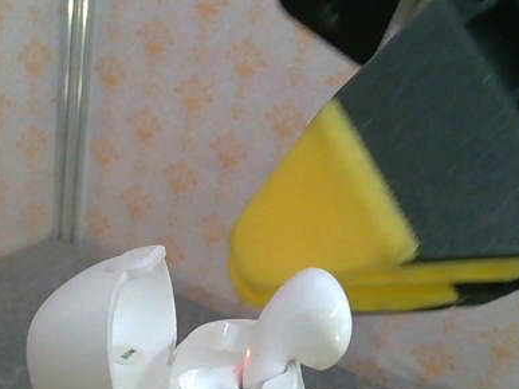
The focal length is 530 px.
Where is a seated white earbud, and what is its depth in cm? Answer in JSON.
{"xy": [303, 327], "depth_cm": 7.2}
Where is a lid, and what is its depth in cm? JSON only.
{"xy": [103, 334], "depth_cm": 6.2}
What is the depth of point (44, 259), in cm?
81.6
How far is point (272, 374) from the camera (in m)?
0.073
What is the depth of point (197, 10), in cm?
69.2
